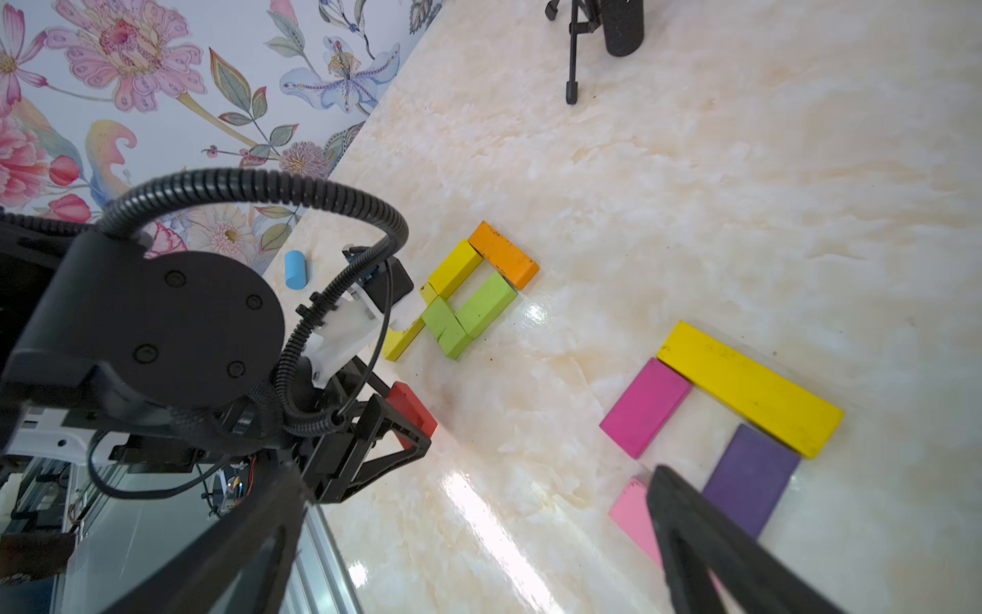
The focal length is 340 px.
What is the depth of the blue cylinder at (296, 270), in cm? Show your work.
Actual size ≈ 6.6 cm
Endpoints: (296, 250), (296, 289)
Size in the image = 289 - 250 = 39 px
Depth = focal length × actual size / size in the image = 340 × 6.6 / 39 = 57.5 cm
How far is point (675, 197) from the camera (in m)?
0.296
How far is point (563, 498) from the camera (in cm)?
25.4
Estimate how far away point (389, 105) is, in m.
0.640
